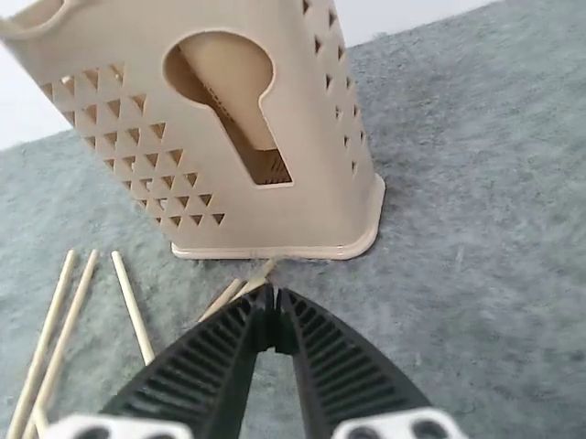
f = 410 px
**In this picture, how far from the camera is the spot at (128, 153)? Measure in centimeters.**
22

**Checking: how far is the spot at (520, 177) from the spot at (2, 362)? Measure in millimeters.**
347

